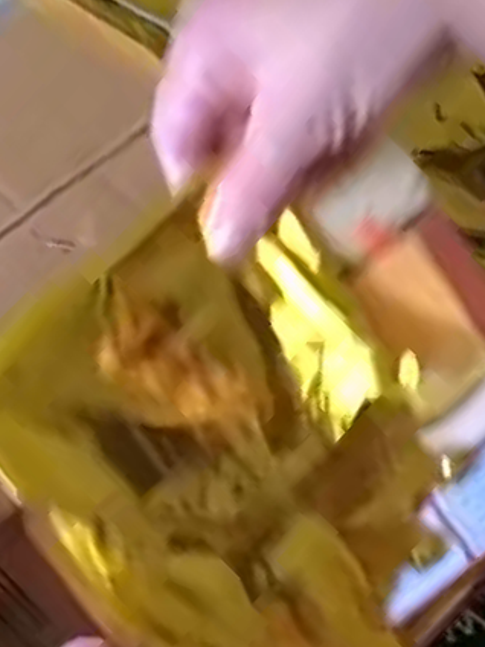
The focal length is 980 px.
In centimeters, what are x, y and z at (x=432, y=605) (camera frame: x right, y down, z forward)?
(6.8, 9.9, 34.0)

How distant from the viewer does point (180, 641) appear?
325mm

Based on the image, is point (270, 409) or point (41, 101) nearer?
point (270, 409)

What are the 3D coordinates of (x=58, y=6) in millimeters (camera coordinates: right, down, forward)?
(-91, -154, 516)

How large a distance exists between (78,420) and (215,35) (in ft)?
0.427

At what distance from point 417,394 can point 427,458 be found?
0.023 meters

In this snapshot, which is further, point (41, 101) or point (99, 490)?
point (41, 101)

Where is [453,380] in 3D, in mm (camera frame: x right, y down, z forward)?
(75, 21, 353)

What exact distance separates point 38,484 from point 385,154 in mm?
163

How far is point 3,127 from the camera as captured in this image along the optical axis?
0.476m

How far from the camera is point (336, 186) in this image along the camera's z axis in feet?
1.142

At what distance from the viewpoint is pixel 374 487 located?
0.344 metres

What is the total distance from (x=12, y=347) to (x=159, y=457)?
0.204 feet

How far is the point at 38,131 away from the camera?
47.0 centimetres

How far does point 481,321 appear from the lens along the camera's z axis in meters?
0.356

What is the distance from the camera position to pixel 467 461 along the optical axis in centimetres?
34.9

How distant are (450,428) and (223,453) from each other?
82mm

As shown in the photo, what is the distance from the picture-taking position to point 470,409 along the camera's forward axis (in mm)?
353

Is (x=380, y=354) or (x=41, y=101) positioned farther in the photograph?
(x=41, y=101)

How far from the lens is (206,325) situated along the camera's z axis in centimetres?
34.5

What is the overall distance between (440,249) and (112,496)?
0.144m
